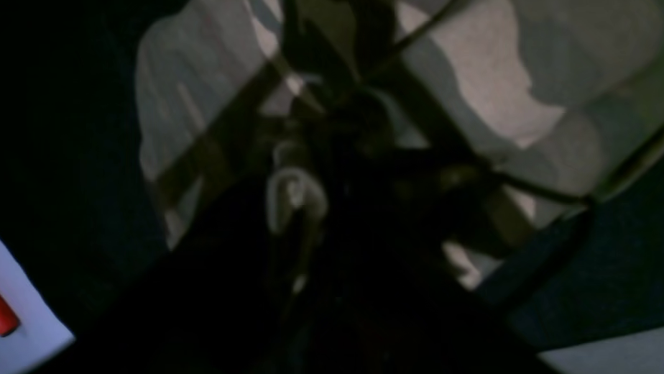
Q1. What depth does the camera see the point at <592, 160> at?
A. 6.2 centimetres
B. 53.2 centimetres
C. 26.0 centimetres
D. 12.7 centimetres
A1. D. 12.7 centimetres

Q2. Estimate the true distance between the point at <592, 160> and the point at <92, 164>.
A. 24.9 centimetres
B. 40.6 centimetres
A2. A. 24.9 centimetres

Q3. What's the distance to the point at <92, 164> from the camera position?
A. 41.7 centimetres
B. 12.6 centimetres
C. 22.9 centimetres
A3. C. 22.9 centimetres

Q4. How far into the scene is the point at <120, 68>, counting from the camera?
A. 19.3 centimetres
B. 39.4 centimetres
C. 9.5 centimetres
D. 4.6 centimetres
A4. A. 19.3 centimetres

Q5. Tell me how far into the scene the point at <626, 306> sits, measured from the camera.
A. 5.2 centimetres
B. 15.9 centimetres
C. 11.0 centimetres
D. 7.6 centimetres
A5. B. 15.9 centimetres

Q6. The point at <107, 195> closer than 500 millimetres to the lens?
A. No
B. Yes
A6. B. Yes

